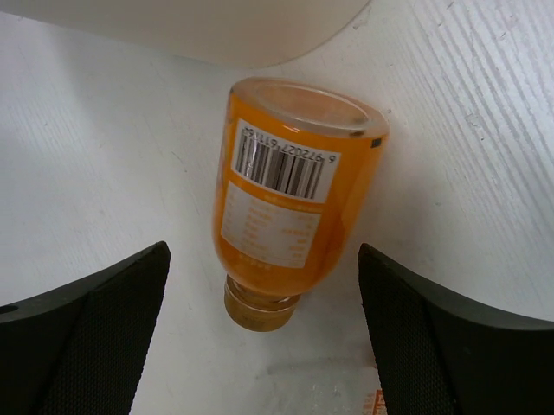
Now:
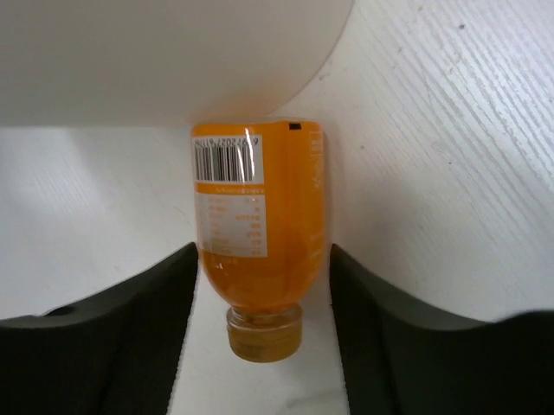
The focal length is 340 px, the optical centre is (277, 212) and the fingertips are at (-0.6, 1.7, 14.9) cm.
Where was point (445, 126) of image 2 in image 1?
[484, 98]
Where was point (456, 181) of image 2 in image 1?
[485, 160]
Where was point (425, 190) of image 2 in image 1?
[450, 166]
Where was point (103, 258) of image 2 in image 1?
[88, 202]
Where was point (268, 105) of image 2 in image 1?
[292, 53]
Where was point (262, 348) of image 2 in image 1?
[263, 323]
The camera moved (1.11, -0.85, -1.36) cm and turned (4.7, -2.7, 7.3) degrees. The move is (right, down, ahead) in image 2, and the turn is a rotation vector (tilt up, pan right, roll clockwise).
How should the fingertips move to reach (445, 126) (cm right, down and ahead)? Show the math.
In image 1: (484, 98)
Lens distortion: small
Corrected for the turn = (484, 98) rotated by (-4.7, 2.7, -7.3) degrees = (486, 99)
Shift in x = 486 − 445 = 41 px
Pixels from centre = 486 − 277 = 209 px
Depth = (focal length × move right − pixels from centre × move ahead) / shift = (340 × 1.11 − 209 × (-1.36)) / 41 = (377.4 − (-284.24)) / 41 = 661.64 / 41 = 16.1 cm
Right of the camera = (x − centre x) × depth / focal length = (445 − 277) × 16.1 / 340 = 8.0 cm
Down from the camera = (y − centre y) × depth / focal length = (126 − 212) × 16.1 / 340 = -4.1 cm
Offset = (right, down, depth) − fingertips = (8.0, -4.1, 16.1) − (-0.6, 1.7, 14.9) = (8.6, -5.8, 1.2) cm
Is that point where the fingertips would close? no
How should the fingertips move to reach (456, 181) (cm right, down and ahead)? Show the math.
In image 1: (485, 160)
Lens distortion: small
Corrected for the turn = (485, 160) rotated by (-4.7, 2.7, -7.3) degrees = (498, 160)
Shift in x = 498 − 456 = 42 px
Pixels from centre = 498 − 277 = 221 px
Depth = (focal length × move right − pixels from centre × move ahead) / shift = (340 × 1.11 − 221 × (-1.36)) / 42 = (377.4 − (-300.56)) / 42 = 677.96 / 42 = 16.1 cm
Right of the camera = (x − centre x) × depth / focal length = (456 − 277) × 16.1 / 340 = 8.5 cm
Down from the camera = (y − centre y) × depth / focal length = (181 − 212) × 16.1 / 340 = -1.5 cm
Offset = (right, down, depth) − fingertips = (8.5, -1.5, 16.1) − (-0.6, 1.7, 14.9) = (9.1, -3.2, 1.2) cm
Is that point where the fingertips would close? no
